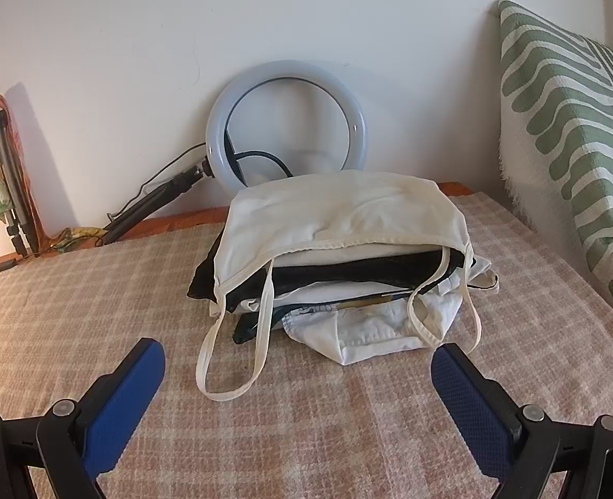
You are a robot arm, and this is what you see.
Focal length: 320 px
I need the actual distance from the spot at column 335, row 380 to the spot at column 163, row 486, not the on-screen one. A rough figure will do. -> 14 cm
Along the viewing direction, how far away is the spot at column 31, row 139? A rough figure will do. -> 35 cm
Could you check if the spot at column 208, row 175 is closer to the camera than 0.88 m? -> yes
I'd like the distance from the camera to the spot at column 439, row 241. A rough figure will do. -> 23 cm
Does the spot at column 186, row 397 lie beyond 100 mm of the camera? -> yes
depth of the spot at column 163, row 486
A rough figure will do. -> 16 cm
